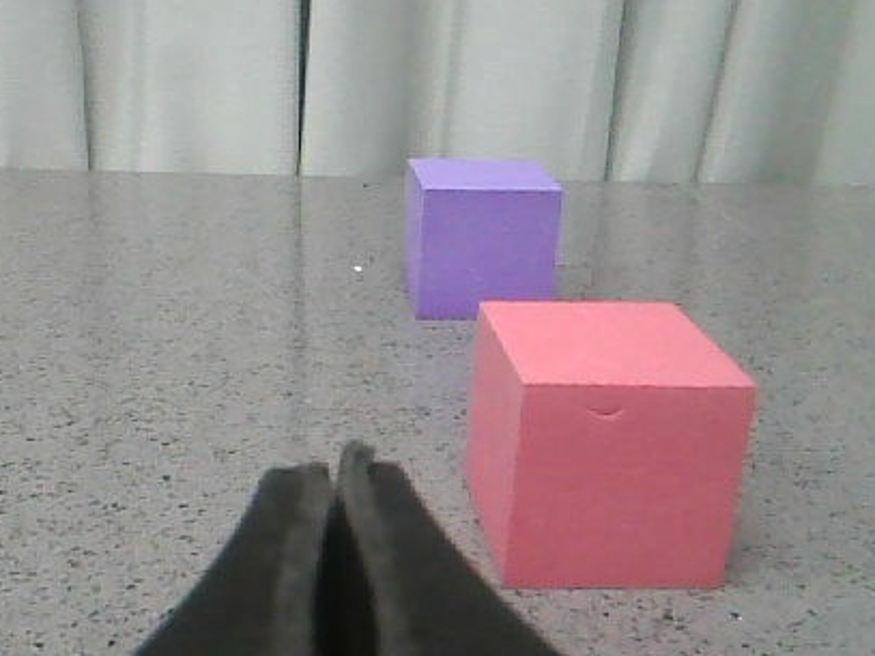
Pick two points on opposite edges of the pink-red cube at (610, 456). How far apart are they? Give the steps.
Real size ~ 8.0 cm
Edges: (610, 304), (610, 586)
Size in the image = 586 - 304 = 282 px
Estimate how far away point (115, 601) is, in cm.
27.2
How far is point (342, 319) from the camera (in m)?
0.465
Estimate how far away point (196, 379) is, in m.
0.403
